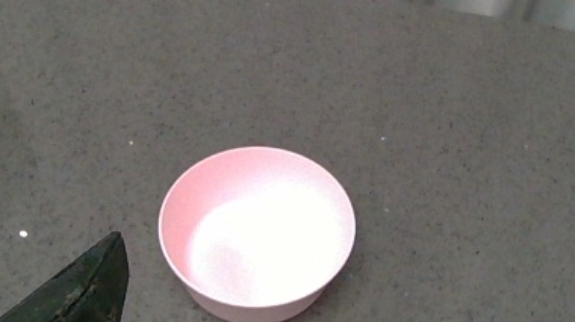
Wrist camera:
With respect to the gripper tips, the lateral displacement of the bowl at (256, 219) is 4.9 centimetres left.
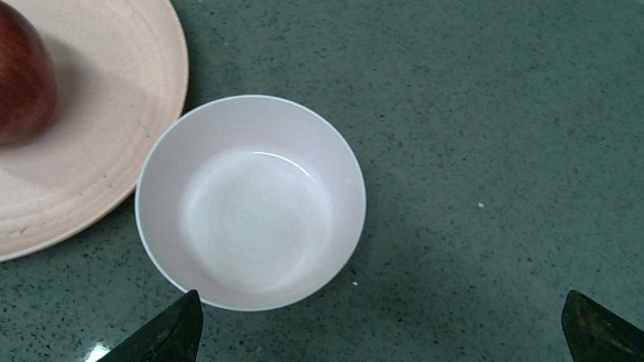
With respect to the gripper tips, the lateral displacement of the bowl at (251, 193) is 6.1 centimetres left.
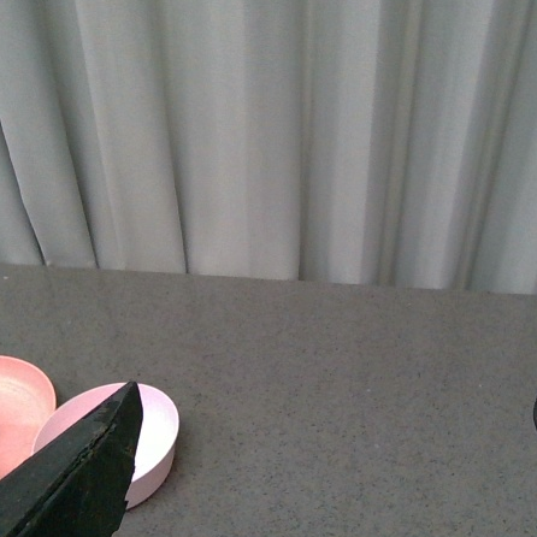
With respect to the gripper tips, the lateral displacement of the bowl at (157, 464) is 11.3 centimetres left.
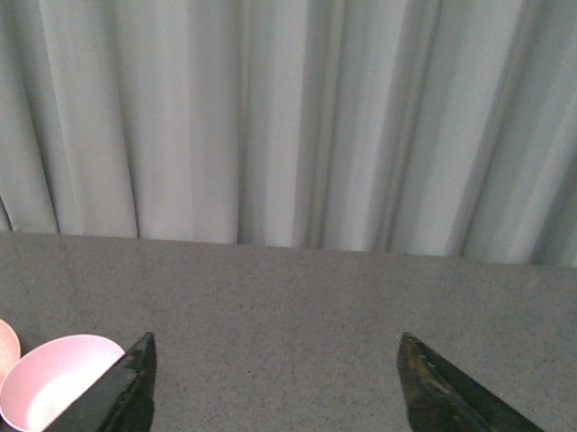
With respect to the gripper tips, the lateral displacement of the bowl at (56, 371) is 19.5 centimetres left.
